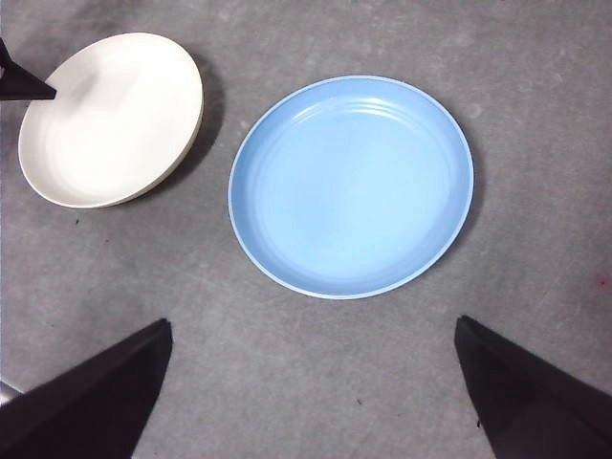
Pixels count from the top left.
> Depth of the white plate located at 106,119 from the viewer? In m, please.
0.458 meters
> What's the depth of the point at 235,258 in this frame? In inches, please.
14.8 inches
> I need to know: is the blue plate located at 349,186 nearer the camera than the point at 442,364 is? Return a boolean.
False
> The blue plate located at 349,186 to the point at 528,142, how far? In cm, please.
15.1 centimeters
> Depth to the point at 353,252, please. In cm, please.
35.0 centimeters
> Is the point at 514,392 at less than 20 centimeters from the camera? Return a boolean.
True
